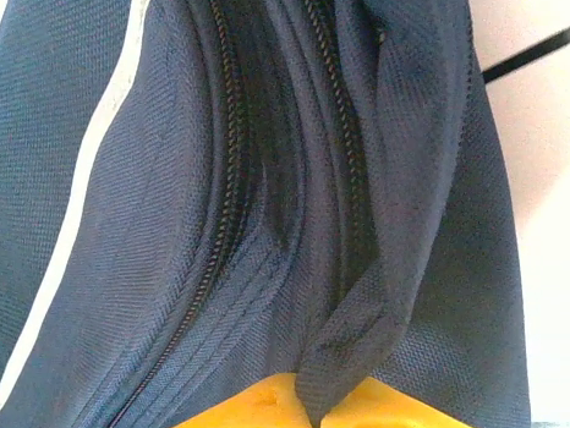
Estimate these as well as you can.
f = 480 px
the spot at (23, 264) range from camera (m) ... 0.20
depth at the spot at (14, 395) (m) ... 0.22
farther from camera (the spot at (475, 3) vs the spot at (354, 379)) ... spot at (475, 3)
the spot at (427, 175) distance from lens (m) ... 0.09
